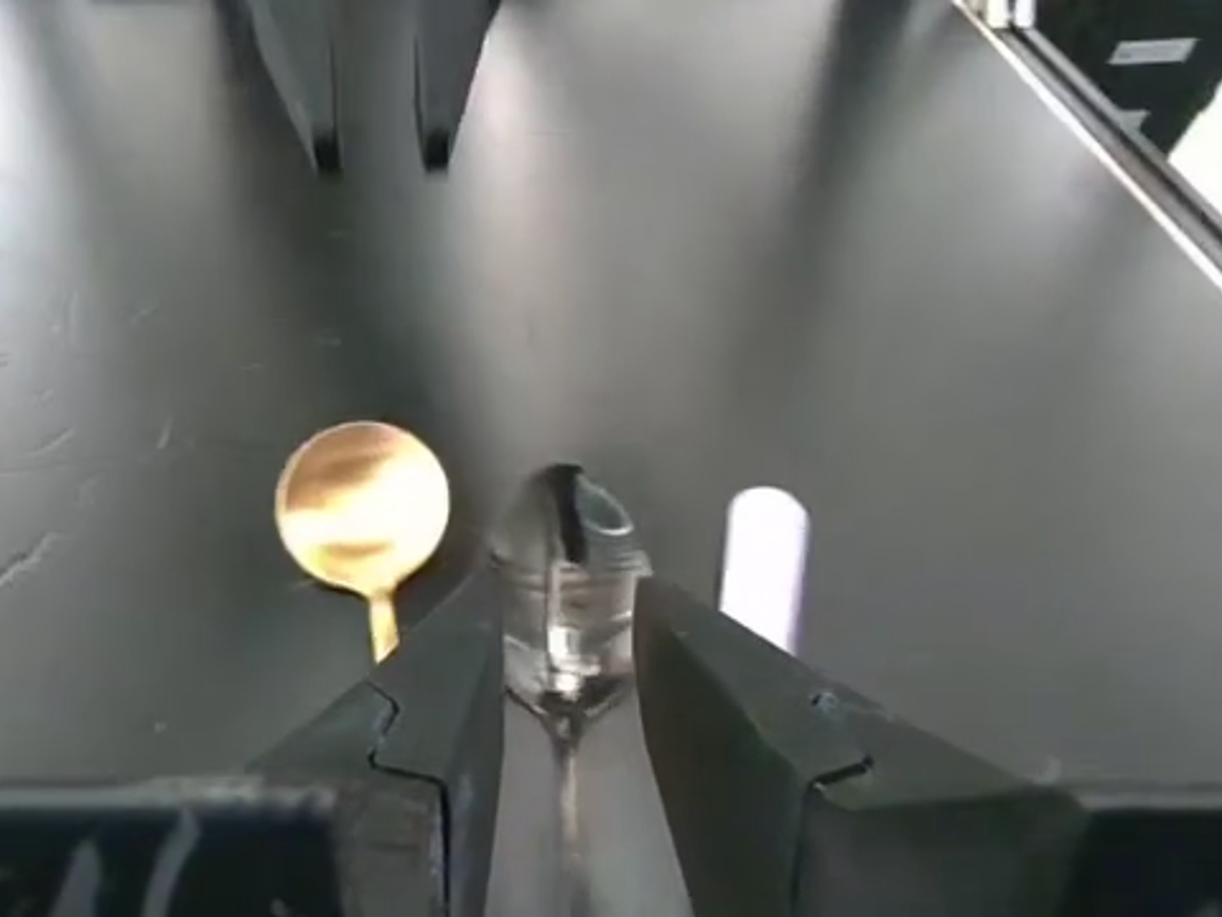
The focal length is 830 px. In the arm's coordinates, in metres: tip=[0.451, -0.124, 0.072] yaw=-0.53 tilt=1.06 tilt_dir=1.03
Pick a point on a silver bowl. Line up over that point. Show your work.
Silver bowl: at (563, 541)
Spot straight below the gripper: (545, 788)
Gap right in the picture ≈ 0.004 m
Gap up in the picture ≈ 0.038 m
Picture right, in the arm's axes = (cos(yaw), sin(yaw)) = (cos(-0.53), sin(-0.53)) = (0.863, -0.506)
Picture up, in the arm's axes = (-sin(yaw), cos(yaw)) = (0.506, 0.863)
Move = gap right × picture right + gap up × picture up = 0.004 × (0.863, -0.506) + 0.038 × (0.506, 0.863) = (0.023, 0.031) m
New position = tip + move = (0.451, -0.124) + (0.023, 0.031) = (0.474, -0.093) m
Distance to move = √(0.023² + 0.031²) = 0.039 m
Lined up to begin with (within 0.02 m)? 0.039 ≥ 0.02, so no
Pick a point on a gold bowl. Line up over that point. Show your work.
Gold bowl: at (362, 500)
Spot straight below the gripper: (545, 788)
Gap right in the picture ≈ -0.041 m
Gap up in the picture ≈ 0.063 m
Picture right, in the arm's axes = (cos(yaw), sin(yaw)) = (cos(-0.53), sin(-0.53)) = (0.863, -0.506)
Picture up, in the arm's axes = (-sin(yaw), cos(yaw)) = (0.506, 0.863)
Move = gap right × picture right + gap up × picture up = -0.041 × (0.863, -0.506) + 0.063 × (0.506, 0.863) = (-0.004, 0.075) m
New position = tip + move = (0.451, -0.124) + (-0.004, 0.075) = (0.447, -0.049) m
Distance to move = √((-0.004)² + 0.075²) = 0.075 m
Lined up to begin with (within 0.02 m)? 0.075 ≥ 0.02, so no
